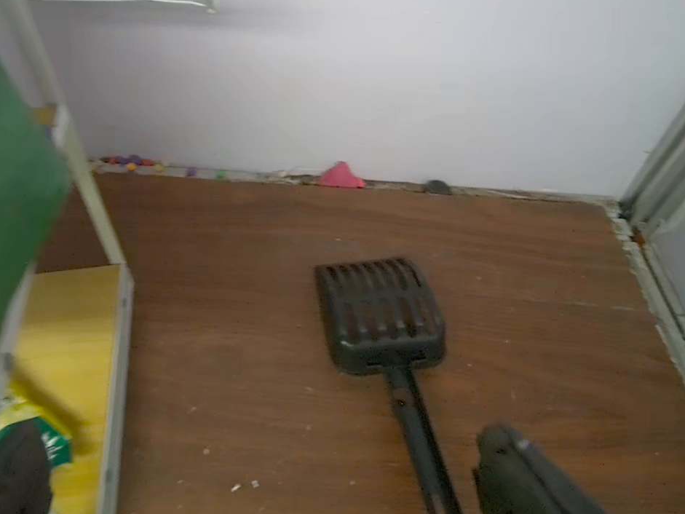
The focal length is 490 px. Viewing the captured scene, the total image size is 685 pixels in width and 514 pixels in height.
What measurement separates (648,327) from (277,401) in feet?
1.13

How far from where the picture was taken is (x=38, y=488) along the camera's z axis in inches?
3.73

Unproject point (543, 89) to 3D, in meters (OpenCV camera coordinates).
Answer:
(0.193, -0.158, 0.507)

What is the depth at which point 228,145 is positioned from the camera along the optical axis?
0.55 metres

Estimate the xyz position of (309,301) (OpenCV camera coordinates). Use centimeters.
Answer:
(-3.5, 3.6, 47.9)

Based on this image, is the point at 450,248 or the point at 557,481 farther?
the point at 450,248

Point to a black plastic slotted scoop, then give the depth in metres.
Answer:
[380, 318], 0.436 metres

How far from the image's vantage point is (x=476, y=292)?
20.16 inches

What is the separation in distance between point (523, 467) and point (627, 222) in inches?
22.81

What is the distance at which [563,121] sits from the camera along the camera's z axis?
54.1 centimetres

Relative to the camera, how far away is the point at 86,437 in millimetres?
352

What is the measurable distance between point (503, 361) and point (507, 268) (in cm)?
9.8

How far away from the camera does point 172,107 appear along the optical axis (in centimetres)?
50.4

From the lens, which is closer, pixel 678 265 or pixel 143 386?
pixel 143 386

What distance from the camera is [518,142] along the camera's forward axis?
0.56m

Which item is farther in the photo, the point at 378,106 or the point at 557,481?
the point at 378,106

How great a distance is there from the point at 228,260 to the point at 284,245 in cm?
6.0

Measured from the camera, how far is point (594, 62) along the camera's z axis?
19.00 inches
